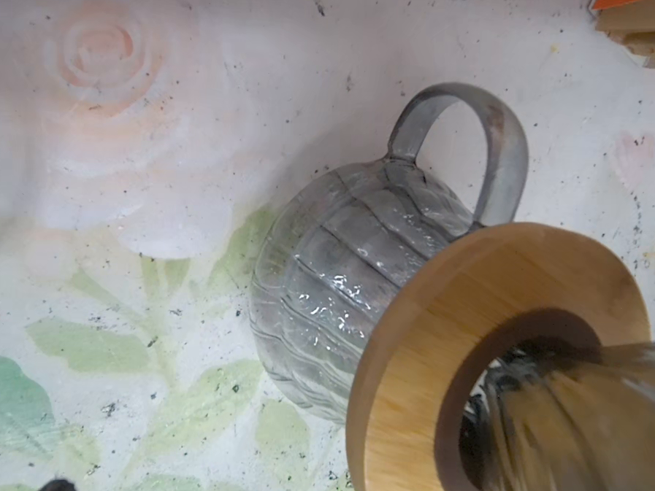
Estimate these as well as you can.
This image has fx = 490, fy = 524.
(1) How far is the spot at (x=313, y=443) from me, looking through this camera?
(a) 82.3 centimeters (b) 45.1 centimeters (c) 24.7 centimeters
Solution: c
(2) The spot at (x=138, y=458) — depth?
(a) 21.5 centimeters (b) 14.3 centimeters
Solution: a
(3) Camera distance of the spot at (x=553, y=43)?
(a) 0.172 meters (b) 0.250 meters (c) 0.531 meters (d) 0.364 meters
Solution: b
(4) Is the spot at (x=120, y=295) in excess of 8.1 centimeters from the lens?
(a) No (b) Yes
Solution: b
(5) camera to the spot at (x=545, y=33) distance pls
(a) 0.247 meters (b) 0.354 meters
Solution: a
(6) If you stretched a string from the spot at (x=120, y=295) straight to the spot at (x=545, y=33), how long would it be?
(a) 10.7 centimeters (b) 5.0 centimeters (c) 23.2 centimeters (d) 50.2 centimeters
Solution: c
